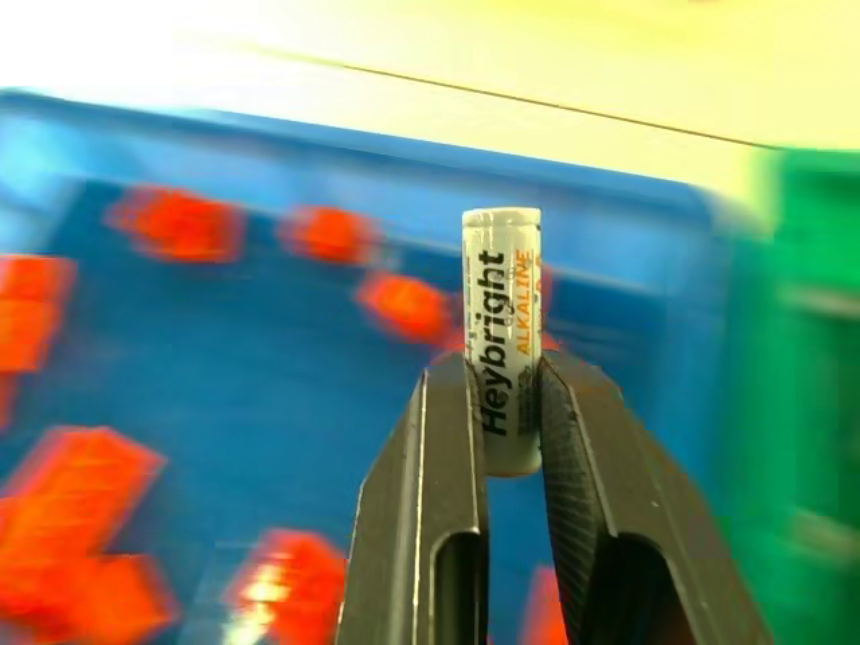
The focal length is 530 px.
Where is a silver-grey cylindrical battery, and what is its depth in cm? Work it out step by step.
Pixel: (500, 235)
Opposite edges: (501, 208), (505, 476)
Span in pixels = √((505 - 501)² + (476 - 208)²) = 268 px
Actual span ≈ 4.5 cm
Distance from the camera = focal length · actual span / span in pixels = 530 · 4.5 / 268 = 8.9 cm
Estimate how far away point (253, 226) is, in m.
0.246
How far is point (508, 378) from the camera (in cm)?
8.8
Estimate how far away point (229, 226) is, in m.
0.246
